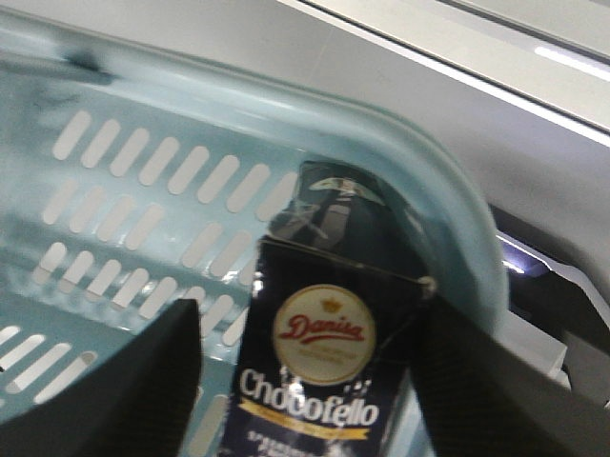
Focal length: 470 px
[request] How much further from the lens than the cookies @ (319, 333) is the basket @ (144, 86) in inches?
[reply] 1.0
[request] Depth reading at the point at (485, 259) in inches?
[reply] 4.4
[request] How far from the camera would you say the point at (563, 424) is in inches?
[reply] 2.6
[request] Work out how far the point at (467, 428) is from the camera's viewpoint. Use inches.
[reply] 3.5
[request] Where along the depth axis is the point at (316, 417), counting from the camera in inches?
[reply] 4.4
[request] Give me the direct distance from the basket @ (144, 86) to the point at (469, 200). Use inches.
[reply] 3.7
[request] farther from camera: the point at (469, 200) or the point at (91, 268)?
[reply] point at (91, 268)
[request] Taking depth into account, what's the distance between the point at (485, 259) and the cookies @ (319, 333) in inches?
[reply] 1.7
